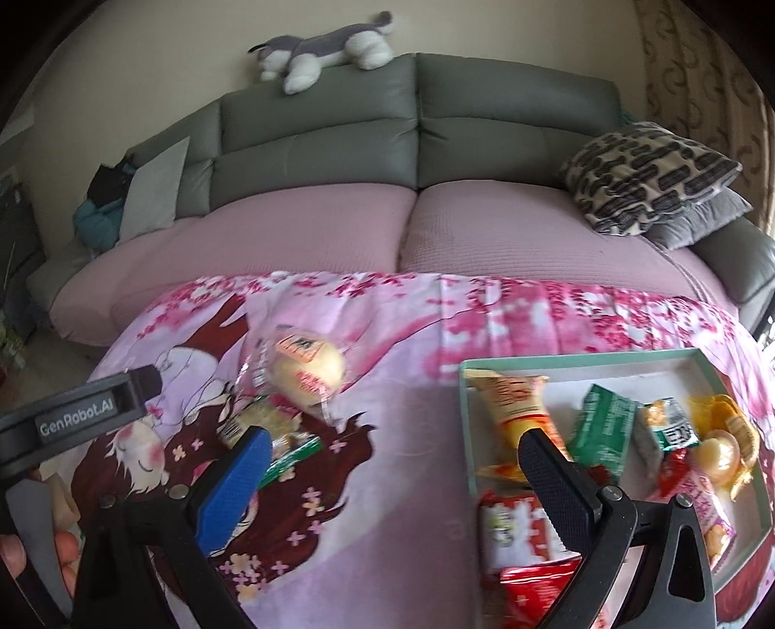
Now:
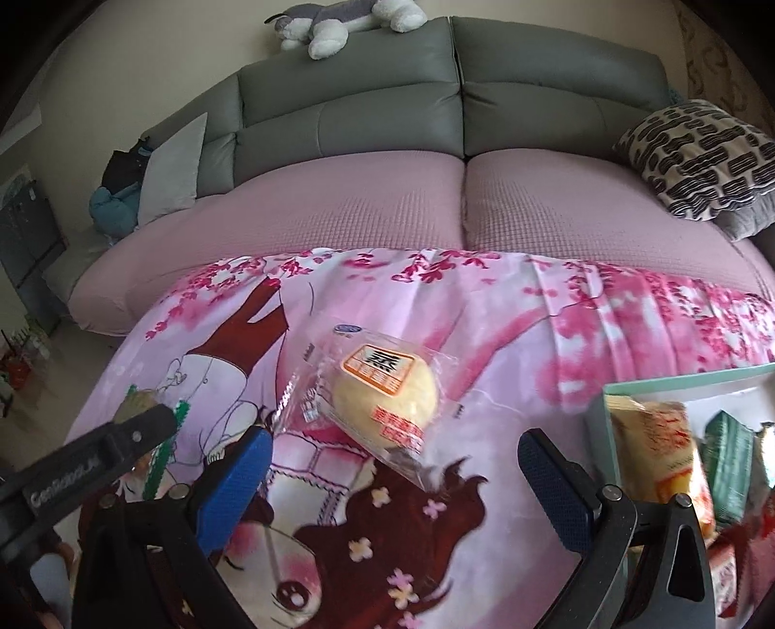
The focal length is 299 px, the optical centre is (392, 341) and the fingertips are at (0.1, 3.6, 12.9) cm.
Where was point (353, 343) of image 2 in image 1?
[286, 334]
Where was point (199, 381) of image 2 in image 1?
[182, 366]
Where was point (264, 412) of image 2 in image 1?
[229, 386]
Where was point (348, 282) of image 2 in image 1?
[295, 298]
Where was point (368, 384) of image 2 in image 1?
[292, 356]
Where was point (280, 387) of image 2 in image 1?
[240, 368]
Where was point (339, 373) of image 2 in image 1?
[276, 353]
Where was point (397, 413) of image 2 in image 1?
[310, 374]
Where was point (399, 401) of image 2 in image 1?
[311, 366]
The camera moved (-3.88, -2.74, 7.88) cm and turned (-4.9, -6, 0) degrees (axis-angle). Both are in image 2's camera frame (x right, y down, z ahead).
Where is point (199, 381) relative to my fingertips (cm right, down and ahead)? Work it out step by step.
Same point in image 1: (182, 366)
Lens distortion: large, but it mostly cancels out here
With the camera's turn undone = (182, 366) rotated by (4.9, 6, 0) degrees = (226, 340)
Disparity in y = 340 - 381 = -41 px
Pixels from centre = 340 - 341 = -1 px
Depth = (focal length × move down - pixels from centre × move ahead) / disparity = (299 × (-2.74) - (-1) × 7.88) / (-41) = (-819.26 - (-7.88)) / (-41) = -811.38 / (-41) = 19.8 cm
Right of the camera ≈ -15.2 cm
Down from the camera ≈ 3.1 cm
From the fingertips = (right, down, depth) - fingertips = (-15.2, 3.1, 19.8) - (0.1, 3.6, 12.9) = (-15.3, -0.5, 6.9) cm
Is that point where the fingertips would close? no
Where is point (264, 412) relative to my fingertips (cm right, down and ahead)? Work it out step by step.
Same point in image 1: (229, 386)
Lens distortion: large, but it mostly cancels out here
With the camera's turn undone = (229, 386) rotated by (4.9, 6, 0) degrees = (269, 359)
Disparity in y = 359 - 412 = -53 px
Pixels from centre = 359 - 341 = 18 px
Depth = (focal length × move down - pixels from centre × move ahead) / disparity = (299 × (-2.74) - 18 × 7.88) / (-53) = (-819.26 - 141.84) / (-53) = -961.1 / (-53) = 18.1 cm
Right of the camera ≈ -8.5 cm
Down from the camera ≈ 4.7 cm
From the fingertips = (right, down, depth) - fingertips = (-8.5, 4.7, 18.1) - (0.1, 3.6, 12.9) = (-8.6, 1.1, 5.2) cm
Is that point where the fingertips would close? no
